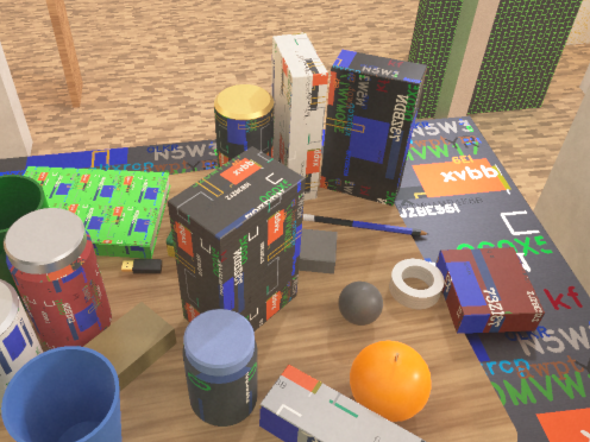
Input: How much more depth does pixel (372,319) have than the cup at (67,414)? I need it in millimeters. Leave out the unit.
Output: 89
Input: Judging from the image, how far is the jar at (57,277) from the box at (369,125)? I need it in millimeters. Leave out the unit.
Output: 361
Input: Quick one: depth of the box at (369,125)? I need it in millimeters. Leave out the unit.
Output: 671
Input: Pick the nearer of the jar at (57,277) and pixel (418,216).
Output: jar at (57,277)
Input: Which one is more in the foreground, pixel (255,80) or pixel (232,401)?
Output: pixel (232,401)
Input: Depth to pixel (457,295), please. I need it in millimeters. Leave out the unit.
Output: 608
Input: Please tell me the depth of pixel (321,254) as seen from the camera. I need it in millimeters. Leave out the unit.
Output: 649
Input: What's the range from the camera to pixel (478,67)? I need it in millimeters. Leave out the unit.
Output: 2244
